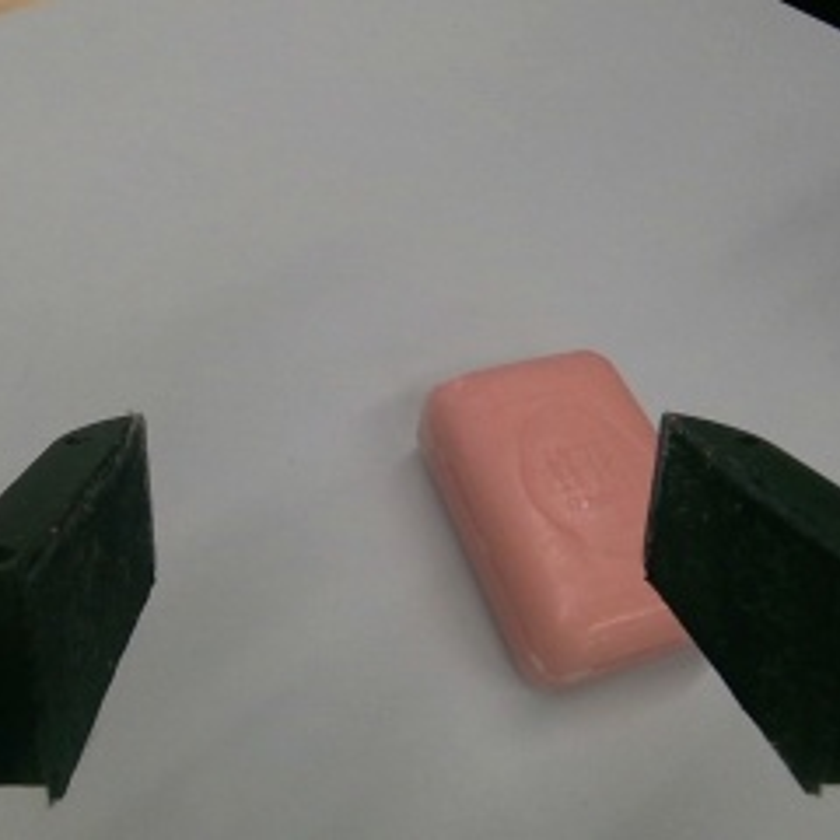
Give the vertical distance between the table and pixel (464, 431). 26 millimetres.
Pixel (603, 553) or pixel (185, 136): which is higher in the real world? Pixel (603, 553).
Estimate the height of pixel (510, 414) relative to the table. 28 millimetres.
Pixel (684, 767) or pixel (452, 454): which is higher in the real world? Pixel (452, 454).
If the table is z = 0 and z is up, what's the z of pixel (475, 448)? 26 millimetres.
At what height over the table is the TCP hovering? 79 millimetres.
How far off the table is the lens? 175 millimetres.
